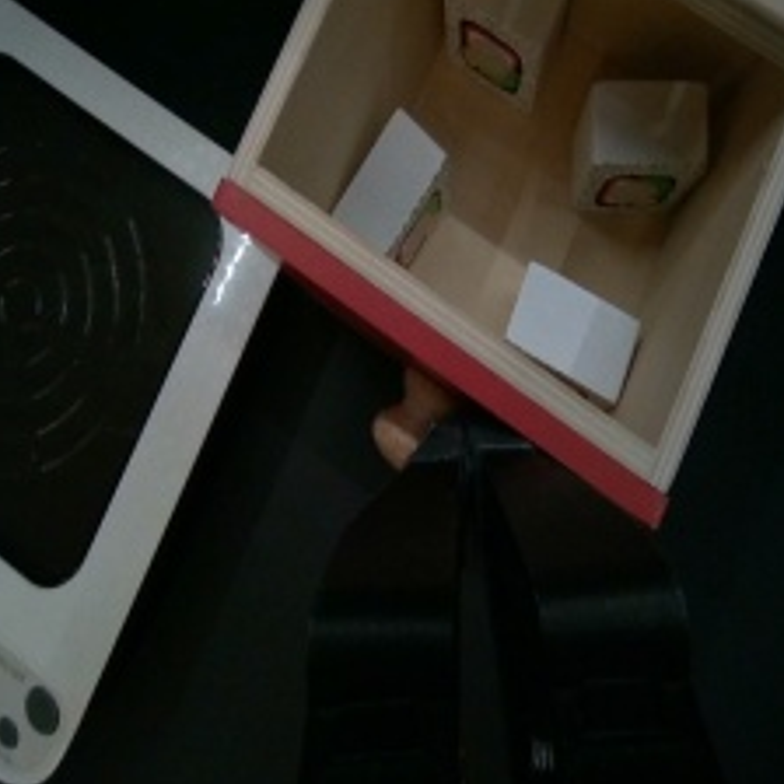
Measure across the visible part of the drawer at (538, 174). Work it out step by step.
Real span ~ 10.9 cm
Edges: (303, 13), (738, 312)
Span in the image = sqrt((738 - 303)**2 + (312 - 13)**2) = 528 px
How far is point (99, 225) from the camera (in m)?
0.182
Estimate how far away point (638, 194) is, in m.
0.180
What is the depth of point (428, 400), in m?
0.162
